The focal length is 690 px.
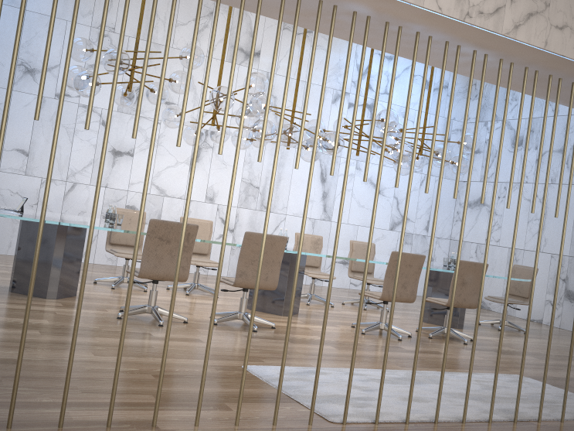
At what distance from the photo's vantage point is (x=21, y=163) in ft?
34.3

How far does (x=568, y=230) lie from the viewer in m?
12.0

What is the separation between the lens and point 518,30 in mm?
4300

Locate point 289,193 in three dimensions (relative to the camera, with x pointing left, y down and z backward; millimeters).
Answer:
(-41, -418, -12696)

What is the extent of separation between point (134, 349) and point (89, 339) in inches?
15.9

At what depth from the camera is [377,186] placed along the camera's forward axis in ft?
13.7

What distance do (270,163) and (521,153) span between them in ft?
16.0

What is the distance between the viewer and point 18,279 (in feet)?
23.4

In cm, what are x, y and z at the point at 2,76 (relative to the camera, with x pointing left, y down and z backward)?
(430, -210, -1023)

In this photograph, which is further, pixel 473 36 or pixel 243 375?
pixel 473 36

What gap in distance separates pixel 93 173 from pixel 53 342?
6177mm

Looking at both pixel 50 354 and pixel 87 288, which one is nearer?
pixel 50 354

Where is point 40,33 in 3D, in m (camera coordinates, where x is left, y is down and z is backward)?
(3.81, -2.81, -10.45)

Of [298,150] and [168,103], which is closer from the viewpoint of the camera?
[298,150]

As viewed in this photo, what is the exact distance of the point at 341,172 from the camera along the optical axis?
13.2 metres

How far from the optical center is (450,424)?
15.0ft

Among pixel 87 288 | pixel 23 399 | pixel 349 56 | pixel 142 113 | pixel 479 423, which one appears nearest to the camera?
pixel 23 399

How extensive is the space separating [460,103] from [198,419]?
12.1 m

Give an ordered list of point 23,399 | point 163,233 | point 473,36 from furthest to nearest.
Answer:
point 163,233 > point 473,36 > point 23,399

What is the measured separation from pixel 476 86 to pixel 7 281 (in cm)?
1040

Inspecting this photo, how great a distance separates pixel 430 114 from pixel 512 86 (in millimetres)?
8745

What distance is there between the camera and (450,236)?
1458 centimetres

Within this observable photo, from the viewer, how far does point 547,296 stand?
12.3 m
